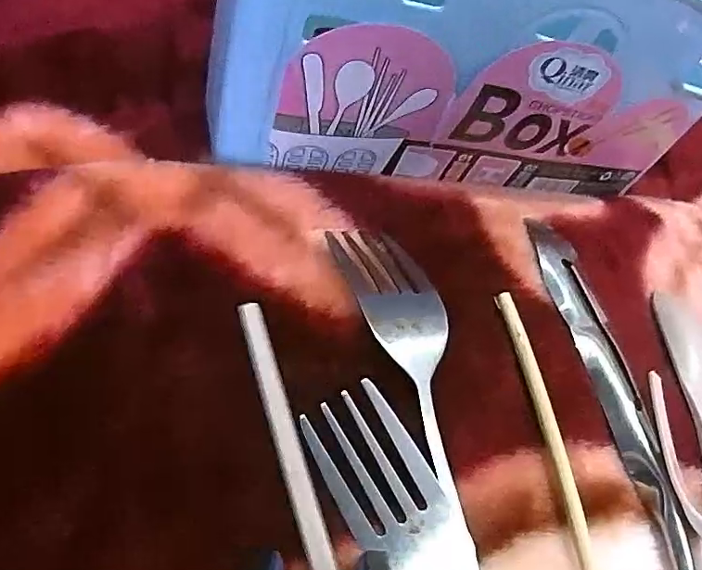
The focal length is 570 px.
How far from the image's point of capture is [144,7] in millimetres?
224

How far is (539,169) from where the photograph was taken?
0.689ft

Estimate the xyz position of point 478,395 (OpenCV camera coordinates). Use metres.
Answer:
(0.035, 0.029, 0.151)

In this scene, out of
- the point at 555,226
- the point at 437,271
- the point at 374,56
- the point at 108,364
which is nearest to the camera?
the point at 108,364

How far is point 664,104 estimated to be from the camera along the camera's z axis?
0.185 m

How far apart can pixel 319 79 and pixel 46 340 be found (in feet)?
0.331

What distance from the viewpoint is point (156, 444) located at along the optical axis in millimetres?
120

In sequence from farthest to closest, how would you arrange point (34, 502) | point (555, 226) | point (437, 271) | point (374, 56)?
1. point (555, 226)
2. point (437, 271)
3. point (374, 56)
4. point (34, 502)

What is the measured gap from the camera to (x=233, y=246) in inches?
6.17

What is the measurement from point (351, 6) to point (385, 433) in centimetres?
11.0

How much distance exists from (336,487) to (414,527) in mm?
21

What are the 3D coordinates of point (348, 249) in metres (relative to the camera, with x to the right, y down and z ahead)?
(-0.001, -0.010, 0.167)

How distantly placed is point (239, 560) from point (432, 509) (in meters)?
0.046

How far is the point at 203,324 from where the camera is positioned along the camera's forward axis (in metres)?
0.140

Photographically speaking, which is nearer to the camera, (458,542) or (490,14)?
(458,542)

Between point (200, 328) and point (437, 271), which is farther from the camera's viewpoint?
point (437, 271)

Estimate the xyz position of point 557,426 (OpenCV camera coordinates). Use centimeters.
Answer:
(6.0, 3.8, 15.3)

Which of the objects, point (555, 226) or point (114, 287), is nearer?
point (114, 287)

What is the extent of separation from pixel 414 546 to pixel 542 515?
0.040 m

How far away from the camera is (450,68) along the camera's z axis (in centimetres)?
15.8

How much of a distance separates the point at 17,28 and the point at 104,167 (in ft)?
0.368

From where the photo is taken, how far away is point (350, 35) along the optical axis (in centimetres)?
14.5

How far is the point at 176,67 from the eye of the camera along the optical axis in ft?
0.697
